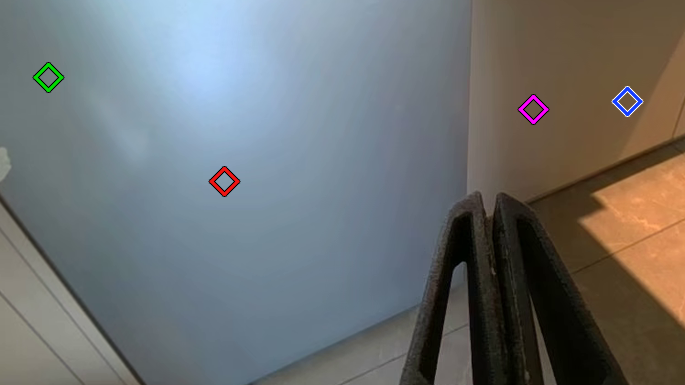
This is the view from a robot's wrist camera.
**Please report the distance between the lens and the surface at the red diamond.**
82 centimeters.

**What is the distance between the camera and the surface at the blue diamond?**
117 centimeters.

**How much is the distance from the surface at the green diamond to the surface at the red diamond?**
23 centimeters.

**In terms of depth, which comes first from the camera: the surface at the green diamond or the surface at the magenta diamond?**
The surface at the green diamond.

